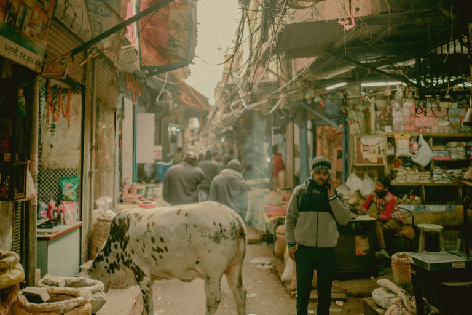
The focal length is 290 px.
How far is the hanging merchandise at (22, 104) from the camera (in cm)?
350.6
